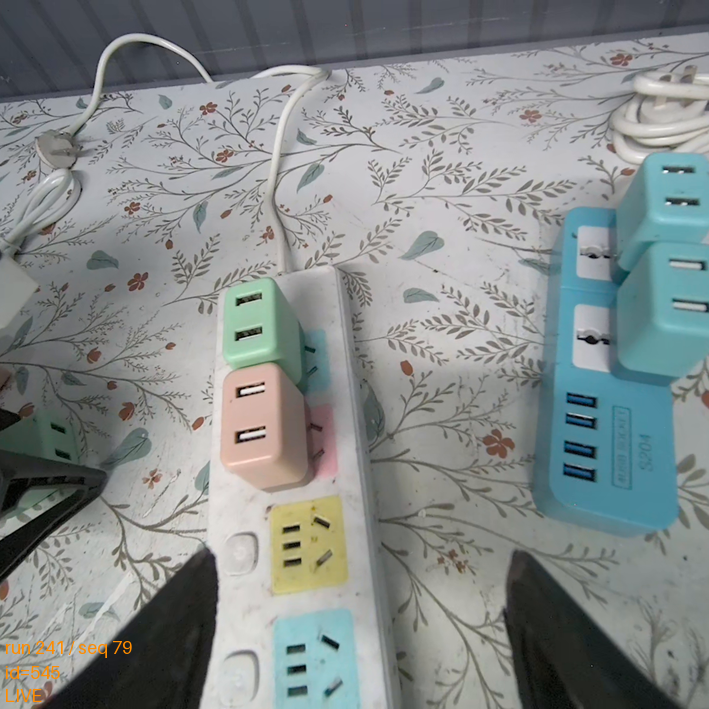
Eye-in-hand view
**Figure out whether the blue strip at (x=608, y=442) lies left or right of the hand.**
right

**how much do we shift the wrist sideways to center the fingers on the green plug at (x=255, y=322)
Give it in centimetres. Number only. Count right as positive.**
-4.5

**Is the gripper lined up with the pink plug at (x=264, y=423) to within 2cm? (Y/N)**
N

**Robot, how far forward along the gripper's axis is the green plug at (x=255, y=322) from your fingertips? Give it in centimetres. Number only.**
10.0

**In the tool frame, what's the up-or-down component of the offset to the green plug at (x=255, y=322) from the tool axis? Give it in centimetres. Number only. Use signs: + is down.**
-1.6

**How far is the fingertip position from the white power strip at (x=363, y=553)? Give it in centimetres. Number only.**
8.3

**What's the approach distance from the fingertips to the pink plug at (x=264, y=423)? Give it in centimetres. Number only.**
6.5

